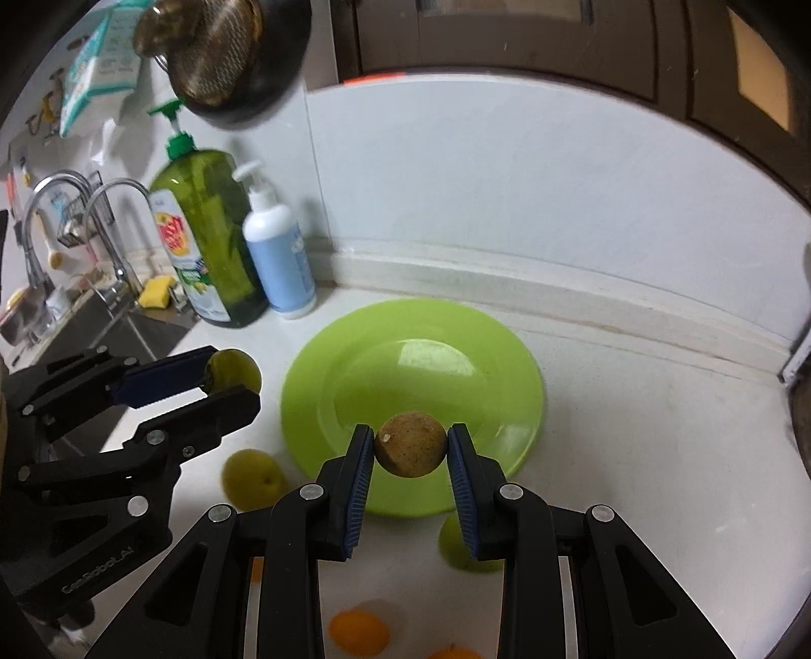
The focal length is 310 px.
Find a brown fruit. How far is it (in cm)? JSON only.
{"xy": [411, 445], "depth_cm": 10.9}
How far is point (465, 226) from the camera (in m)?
0.306
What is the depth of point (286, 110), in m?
0.250
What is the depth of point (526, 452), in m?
0.204
